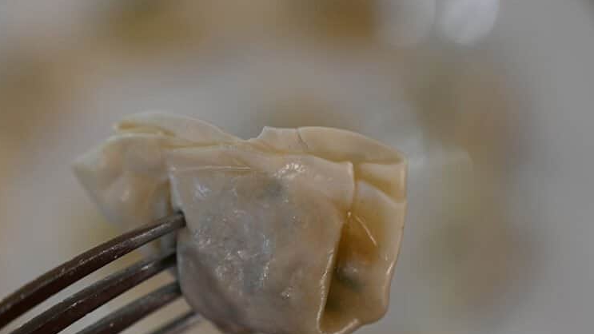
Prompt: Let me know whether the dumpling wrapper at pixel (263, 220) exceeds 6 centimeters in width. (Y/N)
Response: N

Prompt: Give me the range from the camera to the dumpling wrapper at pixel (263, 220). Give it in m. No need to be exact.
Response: 0.15 meters

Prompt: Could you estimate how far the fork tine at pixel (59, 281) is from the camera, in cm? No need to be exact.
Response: 14 centimeters

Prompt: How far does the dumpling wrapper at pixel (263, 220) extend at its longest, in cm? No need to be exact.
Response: 5 centimeters

